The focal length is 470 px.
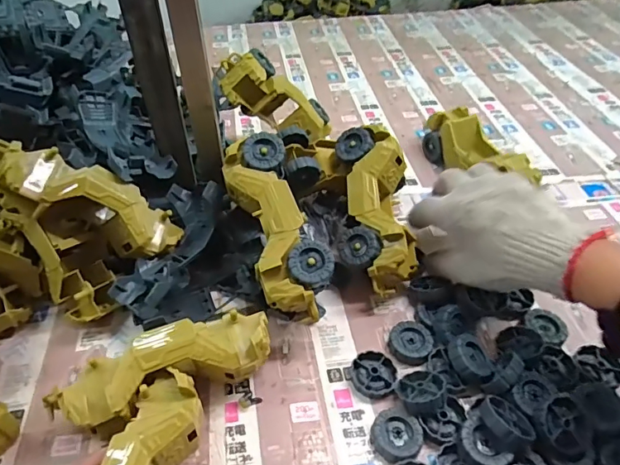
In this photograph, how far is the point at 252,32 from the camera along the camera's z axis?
3.023ft

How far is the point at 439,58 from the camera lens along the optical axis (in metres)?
0.85

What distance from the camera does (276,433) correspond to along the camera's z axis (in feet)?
1.23

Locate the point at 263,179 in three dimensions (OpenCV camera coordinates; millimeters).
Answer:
(-42, -47, 416)

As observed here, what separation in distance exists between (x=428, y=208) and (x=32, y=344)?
40.4cm

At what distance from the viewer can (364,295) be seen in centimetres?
47.5

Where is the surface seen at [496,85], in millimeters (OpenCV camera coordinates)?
(302, -240, 786)

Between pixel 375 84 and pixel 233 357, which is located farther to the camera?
pixel 375 84

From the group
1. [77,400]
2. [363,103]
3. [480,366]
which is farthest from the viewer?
[363,103]

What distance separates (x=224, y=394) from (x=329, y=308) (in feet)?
0.43

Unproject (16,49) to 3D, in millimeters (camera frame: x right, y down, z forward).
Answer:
(-327, -205, 503)

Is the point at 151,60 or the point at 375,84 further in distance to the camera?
the point at 375,84

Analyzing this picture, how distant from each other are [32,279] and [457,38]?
2.734 ft

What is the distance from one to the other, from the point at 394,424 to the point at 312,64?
63.7cm

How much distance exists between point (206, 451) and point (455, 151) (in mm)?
438

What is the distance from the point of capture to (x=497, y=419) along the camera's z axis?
356 mm

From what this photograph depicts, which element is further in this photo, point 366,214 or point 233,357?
point 366,214

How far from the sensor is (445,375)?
415mm

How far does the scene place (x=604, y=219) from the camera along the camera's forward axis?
565 mm

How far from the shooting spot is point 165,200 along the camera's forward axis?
46.7cm

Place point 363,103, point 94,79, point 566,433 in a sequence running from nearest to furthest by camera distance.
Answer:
1. point 566,433
2. point 94,79
3. point 363,103

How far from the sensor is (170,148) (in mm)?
453

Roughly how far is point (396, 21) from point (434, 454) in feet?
2.79
